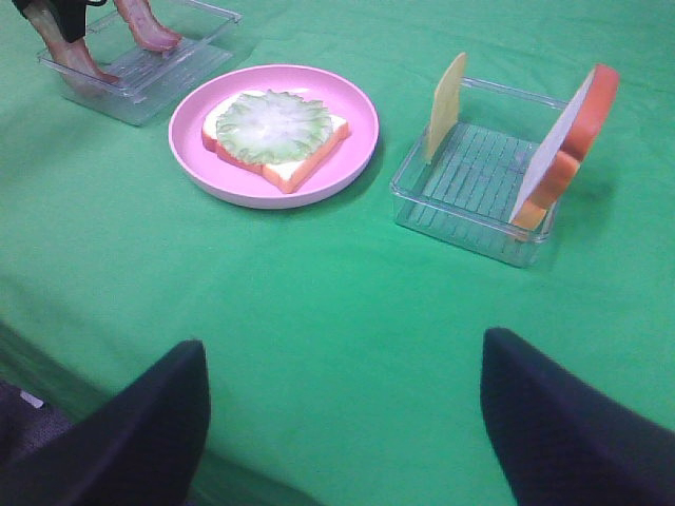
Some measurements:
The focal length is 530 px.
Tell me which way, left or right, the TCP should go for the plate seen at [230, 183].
Left, judging by the image.
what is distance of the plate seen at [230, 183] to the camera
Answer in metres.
Depth: 0.497 m.
